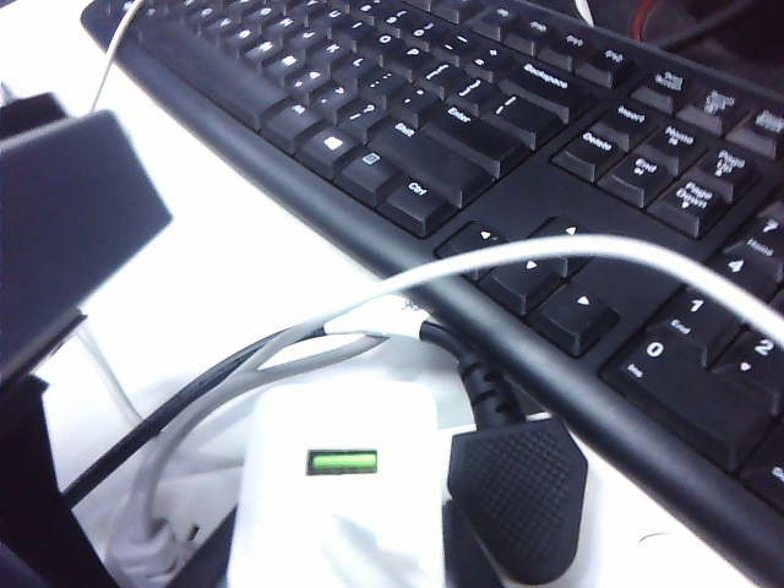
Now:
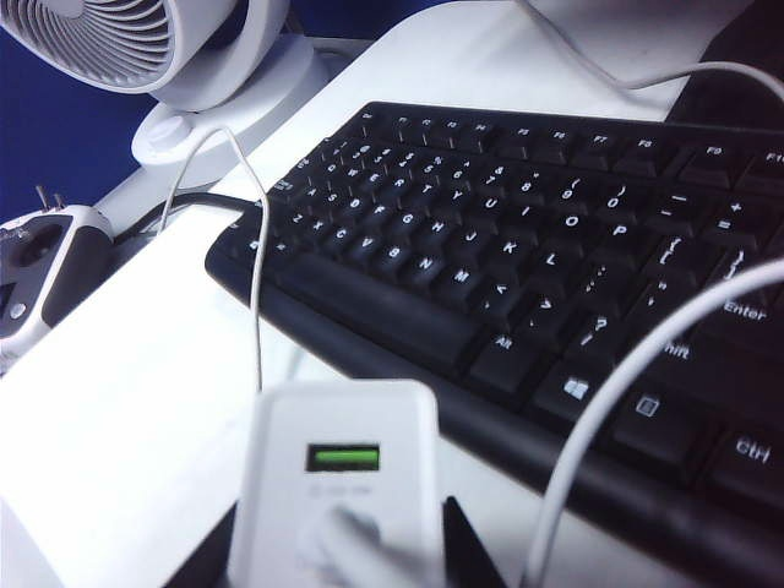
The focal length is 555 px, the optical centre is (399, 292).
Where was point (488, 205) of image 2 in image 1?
[331, 15]
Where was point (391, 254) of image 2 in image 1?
[241, 35]
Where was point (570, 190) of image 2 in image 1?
[395, 17]
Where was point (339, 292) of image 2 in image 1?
[189, 55]
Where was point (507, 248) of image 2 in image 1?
[331, 48]
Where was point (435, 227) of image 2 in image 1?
[284, 22]
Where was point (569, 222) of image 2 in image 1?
[382, 39]
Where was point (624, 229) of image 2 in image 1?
[416, 52]
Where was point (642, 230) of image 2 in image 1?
[428, 55]
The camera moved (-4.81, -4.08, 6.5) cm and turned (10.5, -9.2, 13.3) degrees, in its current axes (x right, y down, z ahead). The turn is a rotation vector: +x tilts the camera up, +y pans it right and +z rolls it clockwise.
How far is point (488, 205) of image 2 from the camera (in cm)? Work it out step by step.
Same point in image 1: (331, 15)
Lens distortion: small
Corrected for the turn = (331, 15) rotated by (-10.5, 9.2, -13.3) degrees = (376, 146)
Parallax in x = 376 - 488 = -112 px
Pixels from centre = 376 - 399 = -23 px
Depth = (focal length × move right - pixels from centre × move ahead) / parallax = (555 × (-4.81) - (-23) × 6.5) / (-112) = (-2669.55 - (-149.5)) / (-112) = -2520.05 / (-112) = 22.5 cm
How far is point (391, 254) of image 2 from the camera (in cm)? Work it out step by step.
Same point in image 1: (241, 35)
Lens distortion: small
Corrected for the turn = (241, 35) rotated by (-10.5, 9.2, -13.3) degrees = (301, 185)
Parallax in x = 301 - 391 = -90 px
Pixels from centre = 301 - 399 = -98 px
Depth = (focal length × move right - pixels from centre × move ahead) / parallax = (555 × (-4.81) - (-98) × 6.5) / (-90) = (-2669.55 - (-637)) / (-90) = -2032.55 / (-90) = 22.6 cm
